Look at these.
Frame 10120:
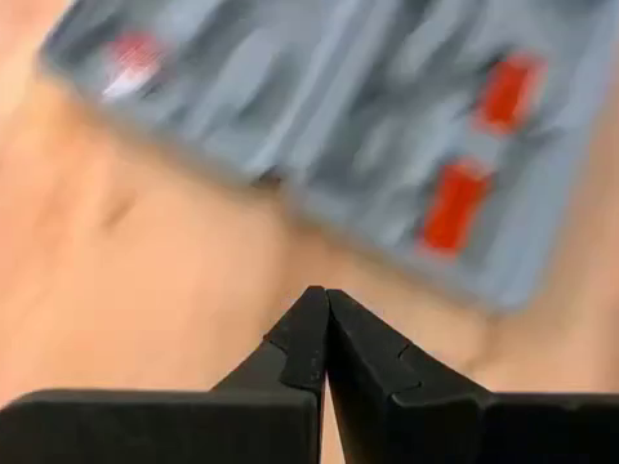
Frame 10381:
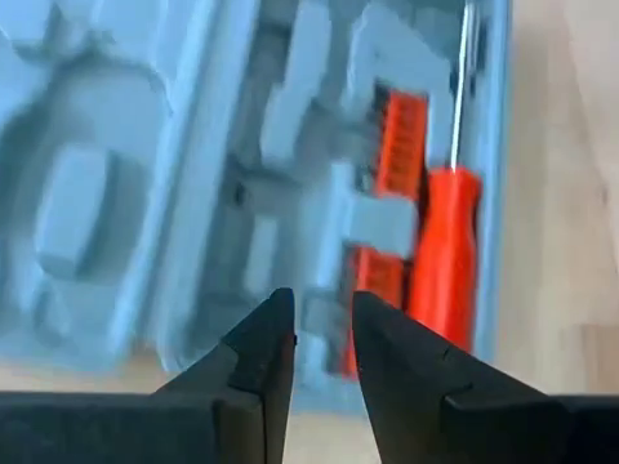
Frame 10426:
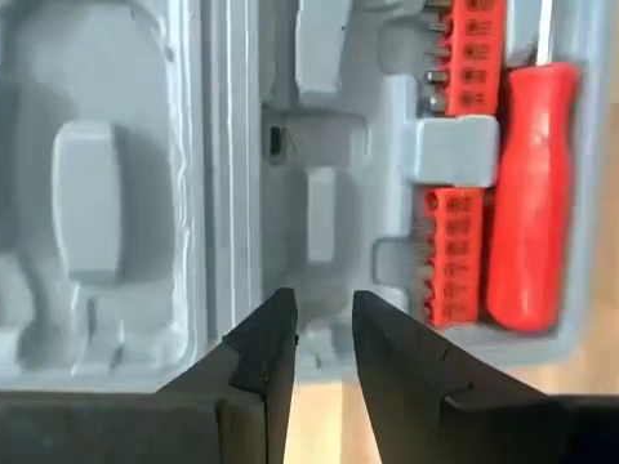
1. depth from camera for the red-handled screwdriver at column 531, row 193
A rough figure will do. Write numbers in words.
fourteen centimetres
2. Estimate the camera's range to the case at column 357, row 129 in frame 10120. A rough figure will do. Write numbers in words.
twenty centimetres
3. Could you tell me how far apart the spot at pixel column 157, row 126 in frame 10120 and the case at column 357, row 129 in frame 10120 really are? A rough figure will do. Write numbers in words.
ten centimetres
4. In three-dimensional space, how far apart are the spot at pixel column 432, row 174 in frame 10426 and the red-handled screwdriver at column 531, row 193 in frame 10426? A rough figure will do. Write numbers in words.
three centimetres
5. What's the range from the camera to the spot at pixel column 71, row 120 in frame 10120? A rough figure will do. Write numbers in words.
twenty centimetres
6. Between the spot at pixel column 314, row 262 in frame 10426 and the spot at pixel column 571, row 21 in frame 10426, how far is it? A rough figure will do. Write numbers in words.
twelve centimetres
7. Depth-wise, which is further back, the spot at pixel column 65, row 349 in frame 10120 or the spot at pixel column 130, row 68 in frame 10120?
the spot at pixel column 130, row 68 in frame 10120
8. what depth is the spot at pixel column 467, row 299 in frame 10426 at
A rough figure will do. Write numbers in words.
fifteen centimetres
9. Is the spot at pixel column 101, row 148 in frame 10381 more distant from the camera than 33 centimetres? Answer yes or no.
no
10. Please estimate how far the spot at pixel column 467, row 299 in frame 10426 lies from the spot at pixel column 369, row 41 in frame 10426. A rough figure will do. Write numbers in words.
nine centimetres
